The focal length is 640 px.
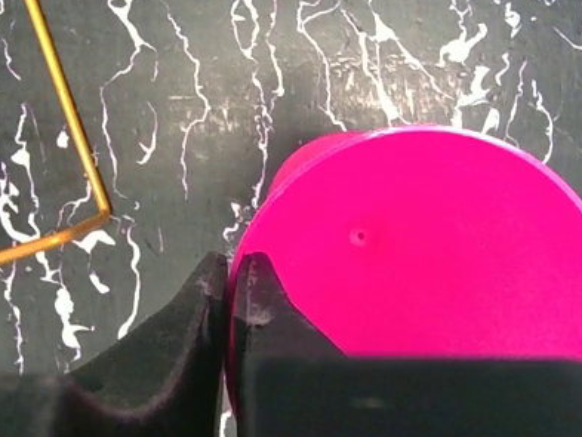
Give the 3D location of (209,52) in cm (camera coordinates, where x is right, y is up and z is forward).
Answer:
(-3.6, 7.3, 27.9)

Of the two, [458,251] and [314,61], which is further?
[314,61]

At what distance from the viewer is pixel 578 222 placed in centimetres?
15.8

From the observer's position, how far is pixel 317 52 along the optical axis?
28.0 cm

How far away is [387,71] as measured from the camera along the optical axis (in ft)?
0.923

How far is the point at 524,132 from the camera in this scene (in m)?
0.287

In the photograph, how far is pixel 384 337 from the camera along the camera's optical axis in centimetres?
19.7

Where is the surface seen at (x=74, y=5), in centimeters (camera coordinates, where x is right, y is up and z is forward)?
(-9.5, 9.4, 27.4)

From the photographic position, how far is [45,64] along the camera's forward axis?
0.913 ft

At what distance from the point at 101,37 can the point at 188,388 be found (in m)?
0.235

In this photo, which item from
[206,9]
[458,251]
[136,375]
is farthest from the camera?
[206,9]

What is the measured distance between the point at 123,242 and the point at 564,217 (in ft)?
0.645

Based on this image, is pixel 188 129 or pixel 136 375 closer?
pixel 136 375

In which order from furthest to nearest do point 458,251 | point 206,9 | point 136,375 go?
1. point 206,9
2. point 458,251
3. point 136,375

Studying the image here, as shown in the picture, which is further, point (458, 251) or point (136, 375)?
point (458, 251)

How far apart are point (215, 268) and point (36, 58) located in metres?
0.195

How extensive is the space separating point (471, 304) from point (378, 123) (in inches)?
4.82

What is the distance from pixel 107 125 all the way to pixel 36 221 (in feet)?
0.183

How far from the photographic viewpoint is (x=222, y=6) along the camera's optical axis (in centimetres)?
27.5

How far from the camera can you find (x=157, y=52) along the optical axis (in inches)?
10.96

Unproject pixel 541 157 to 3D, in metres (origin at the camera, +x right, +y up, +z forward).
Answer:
(0.111, 0.027, 0.289)

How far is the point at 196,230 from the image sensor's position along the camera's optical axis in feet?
0.960
